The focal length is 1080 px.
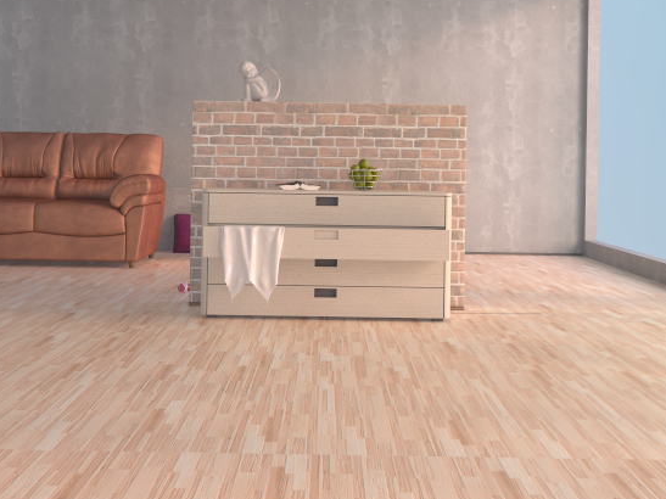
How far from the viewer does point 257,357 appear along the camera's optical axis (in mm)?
4138

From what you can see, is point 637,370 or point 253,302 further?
point 253,302

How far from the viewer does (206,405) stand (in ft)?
10.8

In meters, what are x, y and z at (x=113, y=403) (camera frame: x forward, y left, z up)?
(3.31, 0.66, -0.46)

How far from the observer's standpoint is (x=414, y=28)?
29.8ft

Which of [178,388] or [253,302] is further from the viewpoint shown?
[253,302]

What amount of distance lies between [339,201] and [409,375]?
4.76 feet

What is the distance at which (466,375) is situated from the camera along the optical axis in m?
3.85

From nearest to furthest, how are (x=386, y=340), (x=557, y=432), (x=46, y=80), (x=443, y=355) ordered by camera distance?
(x=557, y=432) < (x=443, y=355) < (x=386, y=340) < (x=46, y=80)

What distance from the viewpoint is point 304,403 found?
3357 mm

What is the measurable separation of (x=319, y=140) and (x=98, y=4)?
4.31 m

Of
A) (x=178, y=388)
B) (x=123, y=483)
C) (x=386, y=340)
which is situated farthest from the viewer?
(x=386, y=340)

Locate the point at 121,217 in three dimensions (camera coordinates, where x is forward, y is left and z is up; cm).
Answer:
(745, 146, 22)

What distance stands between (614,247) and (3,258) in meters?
4.53

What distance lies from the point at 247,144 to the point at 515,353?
1.93 m

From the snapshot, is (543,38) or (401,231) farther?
(543,38)

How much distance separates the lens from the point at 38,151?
8143 millimetres

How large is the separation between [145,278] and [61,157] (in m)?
1.77

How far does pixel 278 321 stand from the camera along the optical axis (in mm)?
5073

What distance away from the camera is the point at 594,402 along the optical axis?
3.45 m

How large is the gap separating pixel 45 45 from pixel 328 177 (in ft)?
14.8

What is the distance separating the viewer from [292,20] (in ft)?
29.8

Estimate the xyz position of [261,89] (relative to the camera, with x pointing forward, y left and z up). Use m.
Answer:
(5.56, 0.37, 0.83)
